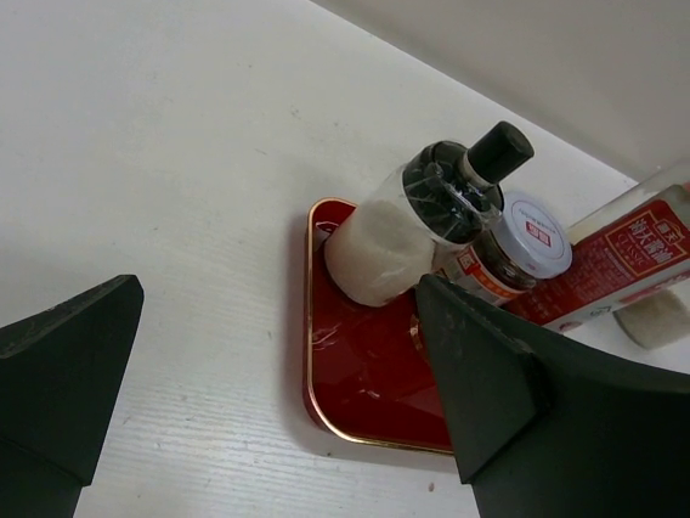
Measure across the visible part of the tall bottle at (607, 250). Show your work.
Physical size ≈ 6.0 cm
Opposite edges: (586, 216), (637, 299)
Size in the image = √((637 − 586)² + (299 − 216)²) = 97 px
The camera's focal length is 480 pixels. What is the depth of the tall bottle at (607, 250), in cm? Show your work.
Distance from the camera = focal length × physical size / size in the image = 480 × 6.0 / 97 = 29.7 cm
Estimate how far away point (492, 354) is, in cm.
9.5
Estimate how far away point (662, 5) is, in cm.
55.2
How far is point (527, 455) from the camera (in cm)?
8.1
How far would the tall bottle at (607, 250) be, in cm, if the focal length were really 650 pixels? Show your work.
Distance from the camera = focal length × physical size / size in the image = 650 × 6.0 / 97 = 40.2 cm
